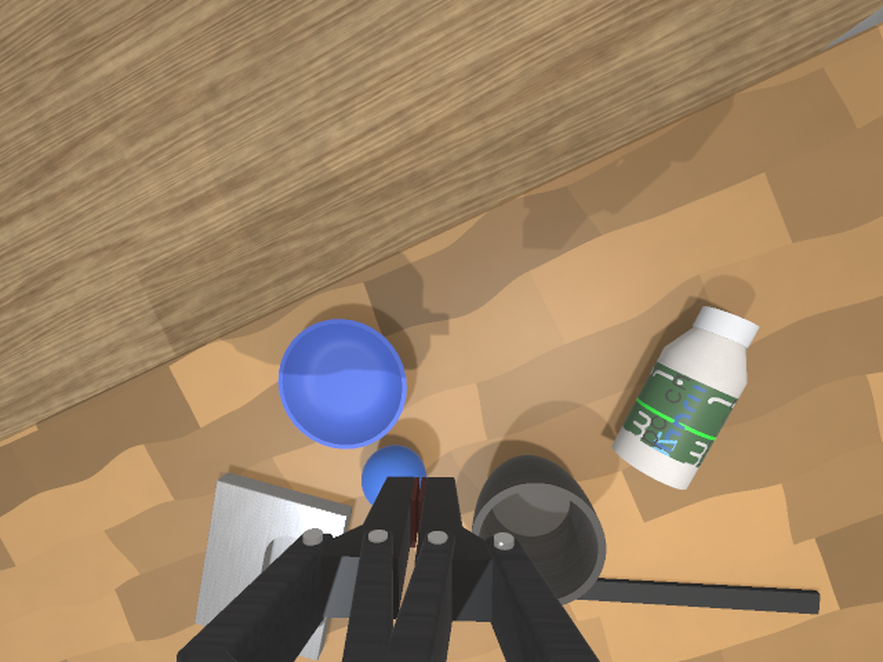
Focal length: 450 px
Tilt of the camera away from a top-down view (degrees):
9
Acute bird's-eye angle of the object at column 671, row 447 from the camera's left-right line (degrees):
66
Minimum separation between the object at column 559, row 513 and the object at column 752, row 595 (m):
0.03
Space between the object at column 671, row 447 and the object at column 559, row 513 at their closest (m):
0.03
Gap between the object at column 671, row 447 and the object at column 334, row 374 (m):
0.13
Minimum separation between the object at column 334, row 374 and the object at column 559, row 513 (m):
0.07
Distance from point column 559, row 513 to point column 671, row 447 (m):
0.09
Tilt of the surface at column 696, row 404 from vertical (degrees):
79
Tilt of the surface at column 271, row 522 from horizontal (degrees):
0
